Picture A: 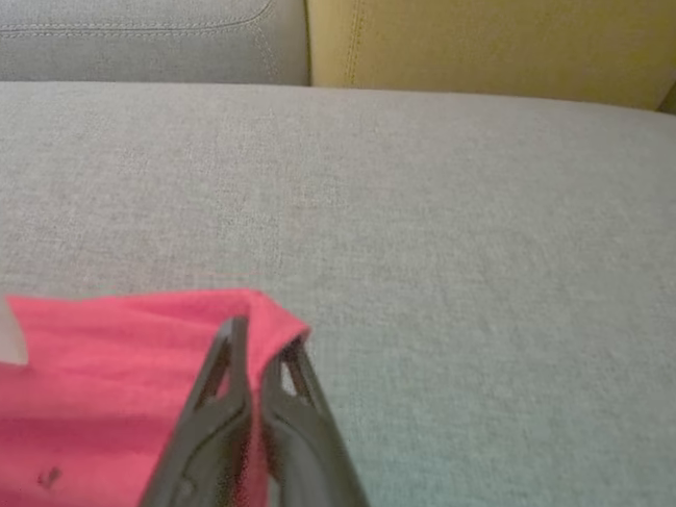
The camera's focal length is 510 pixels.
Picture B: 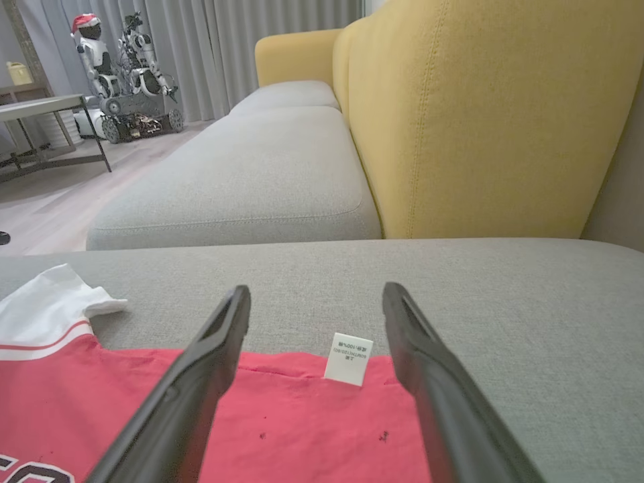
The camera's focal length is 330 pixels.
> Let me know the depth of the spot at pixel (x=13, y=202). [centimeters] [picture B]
Approx. 176.6 cm
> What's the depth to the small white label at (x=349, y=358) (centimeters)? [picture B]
Approx. 21.3 cm
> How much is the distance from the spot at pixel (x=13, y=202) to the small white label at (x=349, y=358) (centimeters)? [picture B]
Approx. 234.7 cm
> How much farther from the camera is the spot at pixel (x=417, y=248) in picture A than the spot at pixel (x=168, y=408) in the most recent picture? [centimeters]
16.9 cm
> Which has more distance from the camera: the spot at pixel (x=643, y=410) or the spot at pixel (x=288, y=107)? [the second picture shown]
The spot at pixel (x=288, y=107)
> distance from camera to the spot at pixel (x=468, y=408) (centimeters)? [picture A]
Approx. 18.3 cm
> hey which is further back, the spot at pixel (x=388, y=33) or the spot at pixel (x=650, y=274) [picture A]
The spot at pixel (x=388, y=33)
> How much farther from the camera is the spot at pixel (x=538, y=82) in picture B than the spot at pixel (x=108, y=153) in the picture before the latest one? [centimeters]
16.5 cm
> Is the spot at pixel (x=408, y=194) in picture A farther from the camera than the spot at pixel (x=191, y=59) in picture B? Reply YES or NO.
NO
